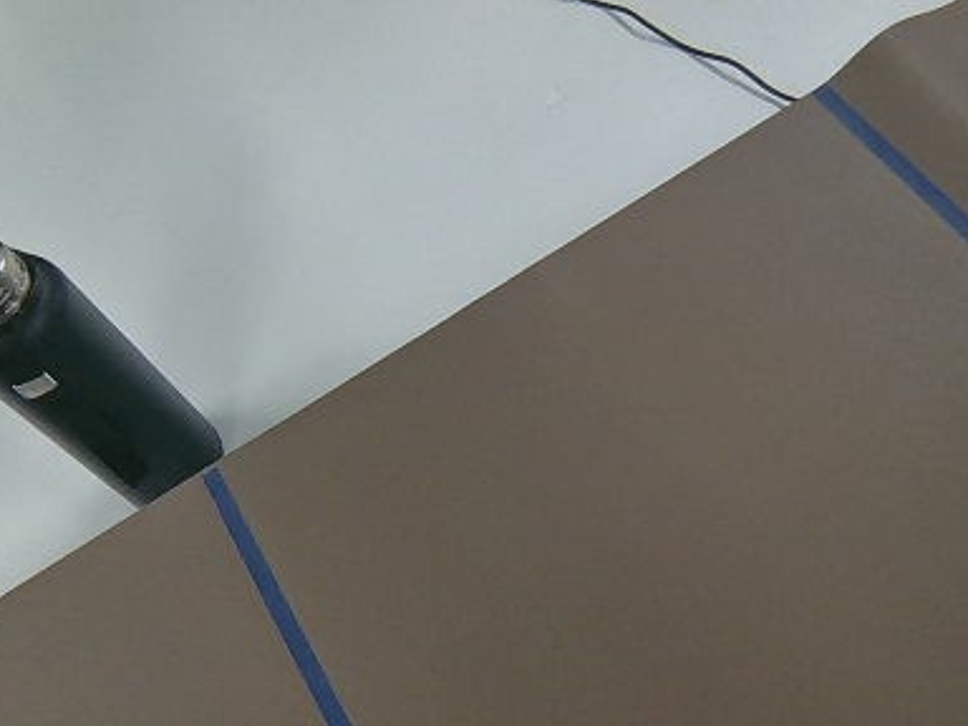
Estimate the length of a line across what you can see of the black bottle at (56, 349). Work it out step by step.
True size ≈ 6.7 cm
Edge pixels: (5, 401), (96, 310)
Size in pixels = √((96 - 5)² + (401 - 310)²) = 129 px
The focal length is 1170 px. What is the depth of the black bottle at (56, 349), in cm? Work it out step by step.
Distance = focal length · true size / size in pixels = 1170 · 6.7 / 129 = 60.8 cm
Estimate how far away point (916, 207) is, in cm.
62.1
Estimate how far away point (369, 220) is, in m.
0.82
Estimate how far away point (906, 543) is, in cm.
54.6
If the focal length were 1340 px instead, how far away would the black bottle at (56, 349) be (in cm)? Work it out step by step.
Distance = focal length · true size / size in pixels = 1340 · 6.7 / 129 = 69.6 cm
